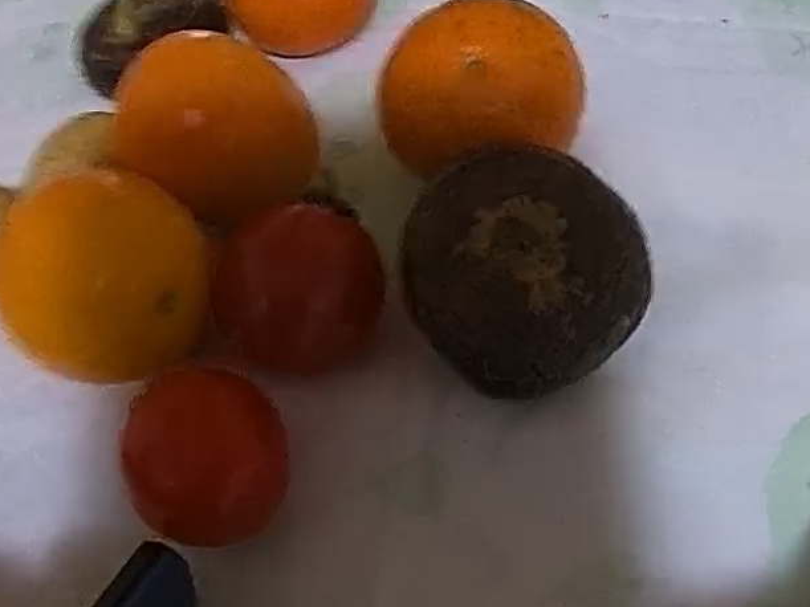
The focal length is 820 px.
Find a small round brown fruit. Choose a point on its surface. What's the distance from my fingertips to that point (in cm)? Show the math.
Where the fingertips would meet: pixel (522, 546), depth ≈ 12.9 cm
Small round brown fruit: pixel (520, 259), depth ≈ 12.2 cm
Ahead = object depth − fingertip depth = 12.2 − 12.9 = -0.7 cm
Right of the fingertips ≈ 0.0 cm
Down from the fingertips ≈ -4.6 cm
Straight-line distance = √(ahead² + right² + down²) = √((-0.7)² + 0.0² + (-4.6)²) = 4.7 cm
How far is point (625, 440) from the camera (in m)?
0.13
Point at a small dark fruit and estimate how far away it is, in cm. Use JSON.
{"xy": [137, 13], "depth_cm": 17.4}
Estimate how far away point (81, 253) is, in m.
0.11
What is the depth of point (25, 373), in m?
0.14
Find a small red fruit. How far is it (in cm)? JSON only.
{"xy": [203, 444], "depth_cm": 10.9}
